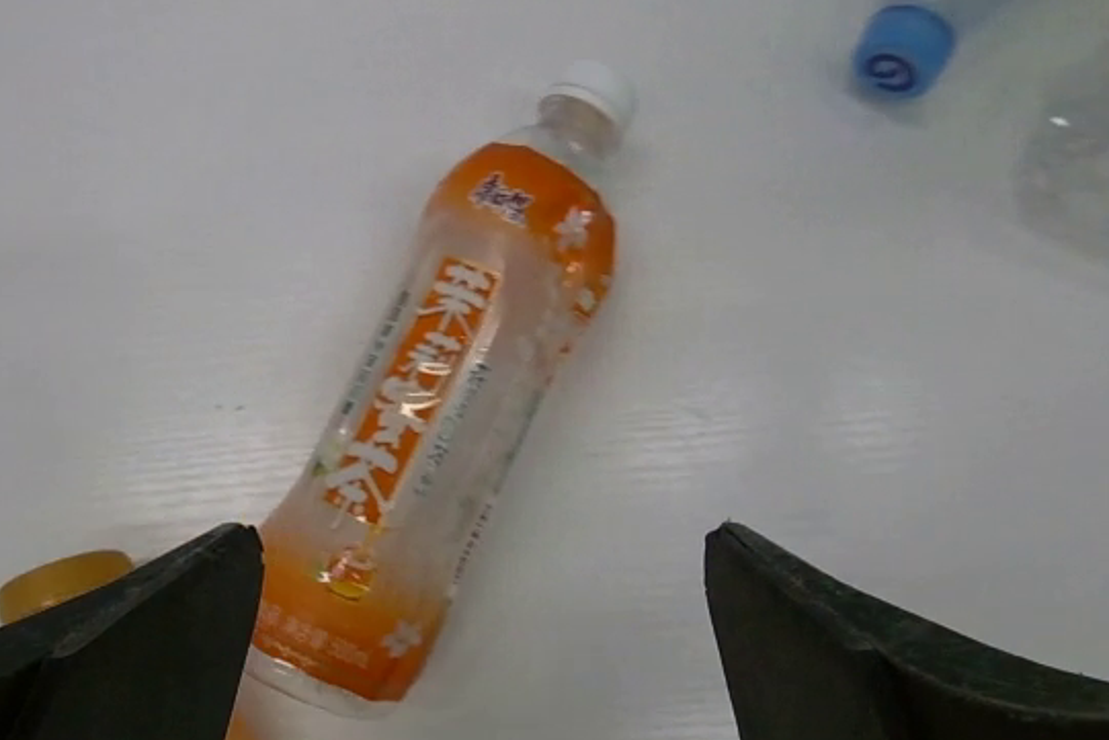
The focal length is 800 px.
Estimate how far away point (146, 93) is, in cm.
29.5
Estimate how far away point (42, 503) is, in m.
0.274
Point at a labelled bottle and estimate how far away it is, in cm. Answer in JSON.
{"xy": [370, 540], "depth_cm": 22.3}
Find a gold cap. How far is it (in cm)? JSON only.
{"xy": [60, 581], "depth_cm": 23.6}
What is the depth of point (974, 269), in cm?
30.9
